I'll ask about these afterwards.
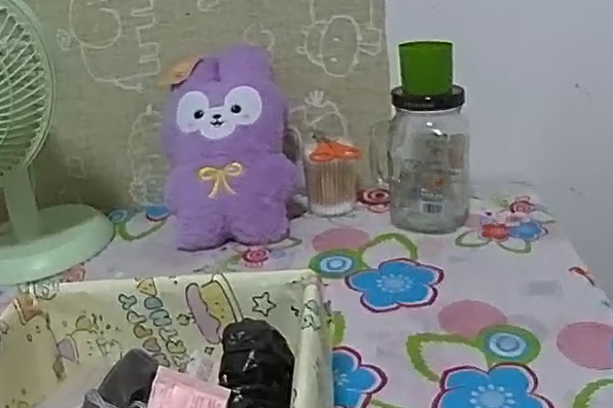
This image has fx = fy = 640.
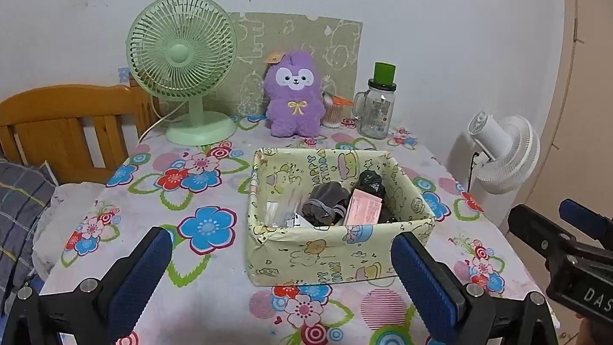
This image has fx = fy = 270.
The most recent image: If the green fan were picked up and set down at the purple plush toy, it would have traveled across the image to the right.
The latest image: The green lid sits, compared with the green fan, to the right in the photo.
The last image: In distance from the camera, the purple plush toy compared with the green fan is farther.
